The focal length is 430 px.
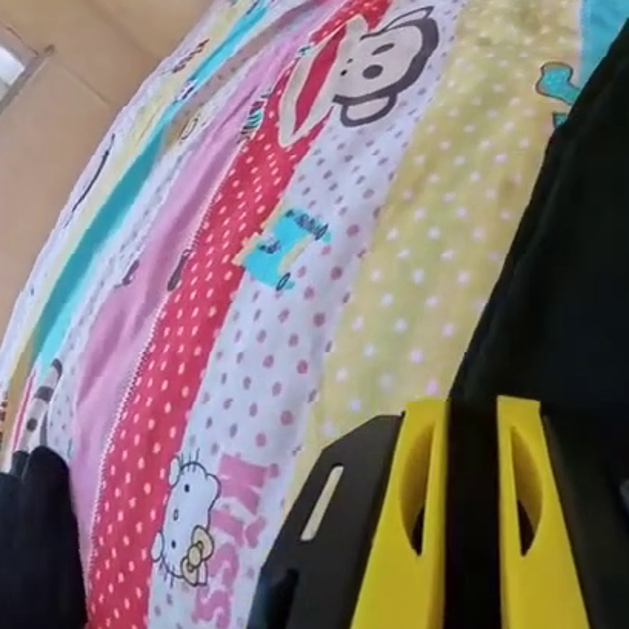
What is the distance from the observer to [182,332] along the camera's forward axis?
305mm

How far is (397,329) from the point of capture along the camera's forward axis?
198 millimetres

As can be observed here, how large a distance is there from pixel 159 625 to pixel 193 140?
446 mm

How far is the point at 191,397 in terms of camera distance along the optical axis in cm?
26.8

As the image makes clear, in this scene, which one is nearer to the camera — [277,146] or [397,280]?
[397,280]

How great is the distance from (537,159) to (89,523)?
385 millimetres

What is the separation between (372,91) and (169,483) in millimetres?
303

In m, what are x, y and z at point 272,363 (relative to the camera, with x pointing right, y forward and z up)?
(-0.023, 0.235, -0.025)

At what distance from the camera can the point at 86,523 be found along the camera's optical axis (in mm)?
300

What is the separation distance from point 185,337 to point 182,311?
26 mm

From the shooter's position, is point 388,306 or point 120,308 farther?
point 120,308

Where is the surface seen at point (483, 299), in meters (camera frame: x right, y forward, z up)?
(0.072, 0.178, 0.008)

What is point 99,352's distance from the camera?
0.38m

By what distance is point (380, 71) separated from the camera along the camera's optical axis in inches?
12.89

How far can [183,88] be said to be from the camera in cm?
62.2

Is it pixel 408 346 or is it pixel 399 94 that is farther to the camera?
pixel 399 94

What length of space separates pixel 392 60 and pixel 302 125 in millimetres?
88

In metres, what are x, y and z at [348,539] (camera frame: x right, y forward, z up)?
(0.005, 0.074, -0.042)

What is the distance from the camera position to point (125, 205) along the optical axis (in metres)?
0.51

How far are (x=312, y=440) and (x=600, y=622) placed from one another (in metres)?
0.16

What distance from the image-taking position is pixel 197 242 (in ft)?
1.14
